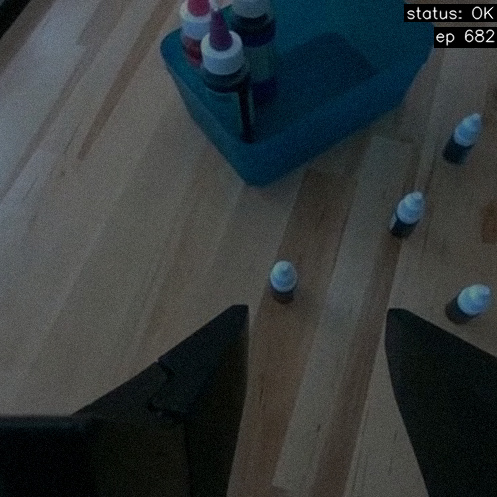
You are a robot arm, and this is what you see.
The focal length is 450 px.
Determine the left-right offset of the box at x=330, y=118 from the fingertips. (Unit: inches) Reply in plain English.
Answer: 0.9 in to the right, roughly.
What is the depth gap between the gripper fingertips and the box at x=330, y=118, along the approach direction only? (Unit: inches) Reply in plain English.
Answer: Estimated 9.5 in.
